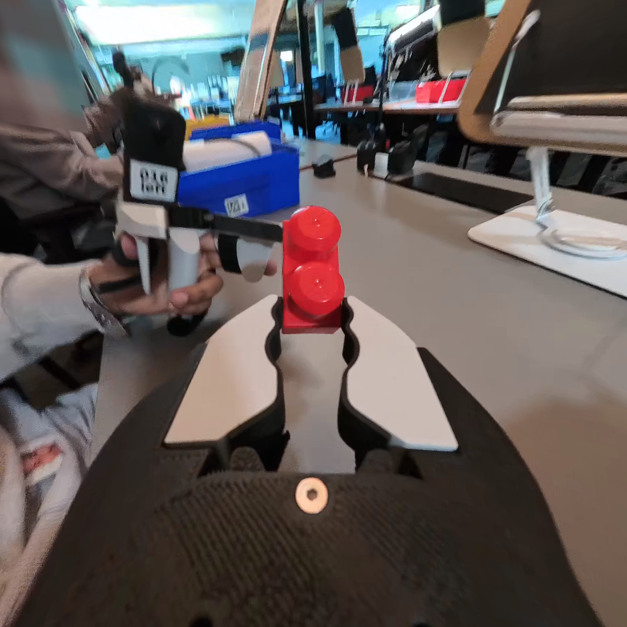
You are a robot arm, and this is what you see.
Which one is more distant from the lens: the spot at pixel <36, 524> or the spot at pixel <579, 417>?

The spot at pixel <36, 524>.

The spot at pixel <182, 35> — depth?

443.4 cm.

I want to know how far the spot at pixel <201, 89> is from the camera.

482.2 cm.

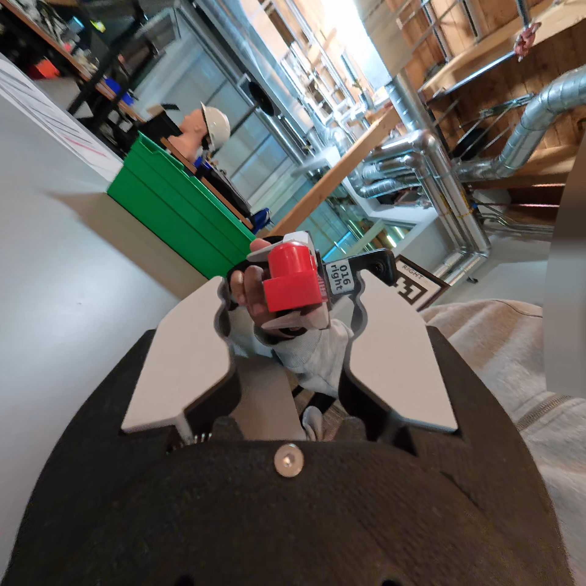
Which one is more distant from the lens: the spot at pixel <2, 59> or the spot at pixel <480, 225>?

The spot at pixel <480, 225>.

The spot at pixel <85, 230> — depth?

25.2 cm.

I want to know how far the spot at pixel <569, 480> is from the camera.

22.1 cm.

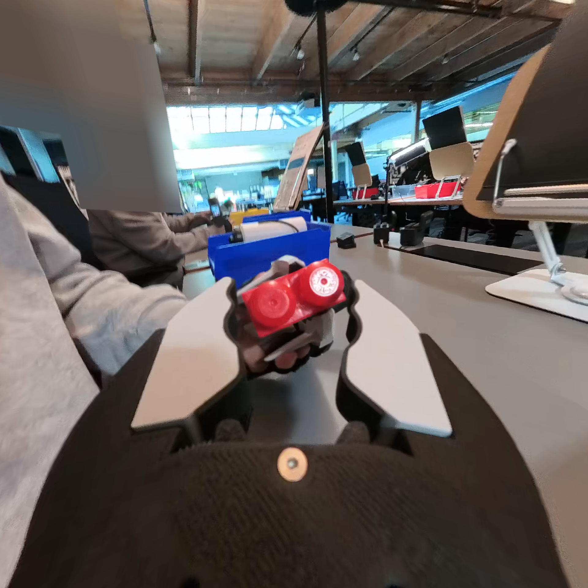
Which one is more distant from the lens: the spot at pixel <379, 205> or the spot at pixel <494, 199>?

The spot at pixel <379, 205>.

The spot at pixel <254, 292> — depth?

13.3 cm.

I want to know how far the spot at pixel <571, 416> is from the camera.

19.5 cm.

